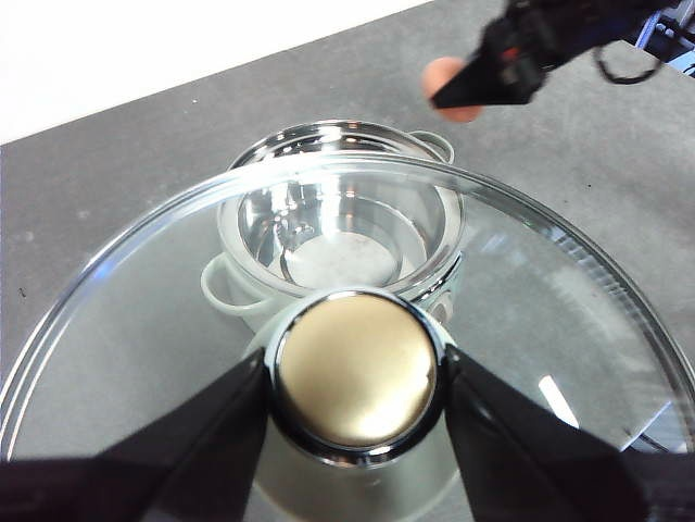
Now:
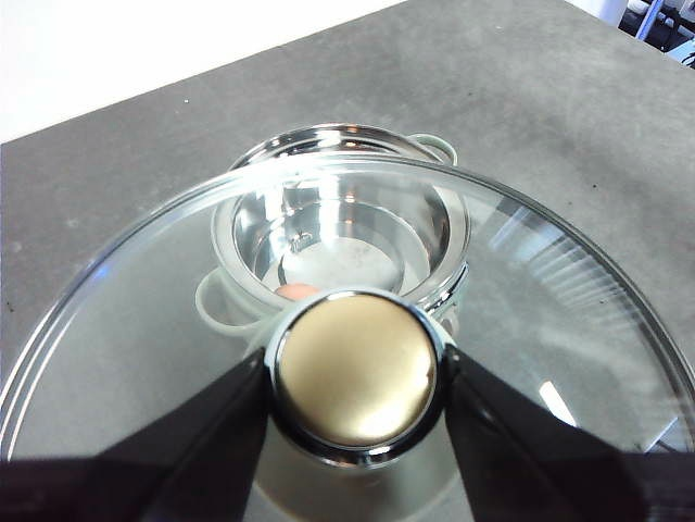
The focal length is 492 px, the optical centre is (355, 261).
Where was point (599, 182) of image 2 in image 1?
[594, 181]
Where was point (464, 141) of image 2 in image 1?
[463, 142]
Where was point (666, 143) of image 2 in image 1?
[660, 145]
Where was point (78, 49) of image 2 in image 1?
[92, 49]
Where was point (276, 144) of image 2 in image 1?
[280, 138]
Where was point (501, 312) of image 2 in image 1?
[496, 304]
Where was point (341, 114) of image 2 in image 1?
[344, 115]
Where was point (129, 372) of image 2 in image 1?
[136, 355]
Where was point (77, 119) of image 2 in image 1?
[89, 117]
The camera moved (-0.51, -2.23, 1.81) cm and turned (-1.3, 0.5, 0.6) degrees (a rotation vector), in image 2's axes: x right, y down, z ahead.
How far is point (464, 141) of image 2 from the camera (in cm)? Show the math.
Match in image 1: (463, 142)
Lens distortion: small
Without the rotation = (463, 142) rotated by (1.3, -0.5, -0.6) degrees = (458, 129)
Shift in y = 129 − 141 = -12 px
Pixels from centre = 129 − 261 = -132 px
Depth = (focal length × move down − pixels from centre × move ahead) ÷ shift = (492 × (-2.23) − (-132) × 1.81) ÷ (-12) = (-1097.16 − (-238.92)) ÷ (-12) = -858.24 ÷ (-12) = 71.5 cm
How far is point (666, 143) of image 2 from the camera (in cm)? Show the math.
Match in image 1: (660, 145)
Lens distortion: small
Without the rotation = (660, 145) rotated by (1.3, -0.5, -0.6) degrees = (655, 131)
Shift in y = 131 − 143 = -12 px
Pixels from centre = 131 − 261 = -130 px
Depth = (focal length × move down − pixels from centre × move ahead) ÷ shift = (492 × (-2.23) − (-130) × 1.81) ÷ (-12) = (-1097.16 − (-235.3)) ÷ (-12) = -861.86 ÷ (-12) = 71.8 cm
